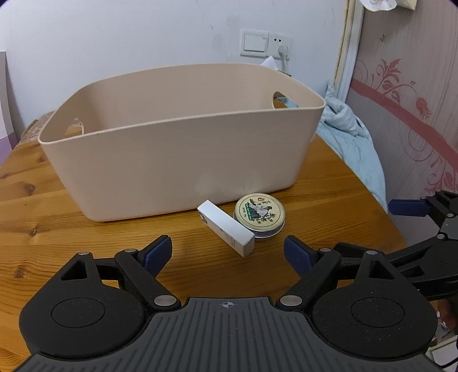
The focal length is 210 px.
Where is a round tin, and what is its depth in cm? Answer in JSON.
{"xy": [260, 212], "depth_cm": 21.7}
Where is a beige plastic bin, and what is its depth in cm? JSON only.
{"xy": [167, 140], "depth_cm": 15.0}
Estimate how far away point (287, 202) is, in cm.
25.5
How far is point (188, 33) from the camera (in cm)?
48.6
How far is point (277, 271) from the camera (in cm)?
19.1
